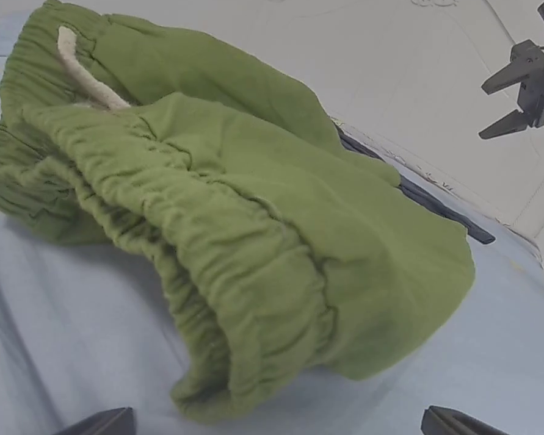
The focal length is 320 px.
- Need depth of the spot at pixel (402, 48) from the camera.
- approx. 94.1 cm
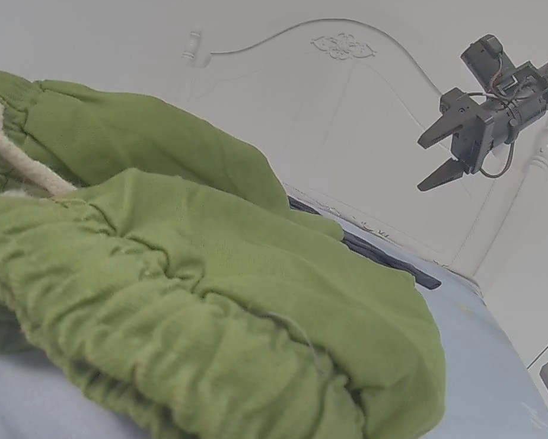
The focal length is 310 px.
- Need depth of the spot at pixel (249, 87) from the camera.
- approx. 120.4 cm
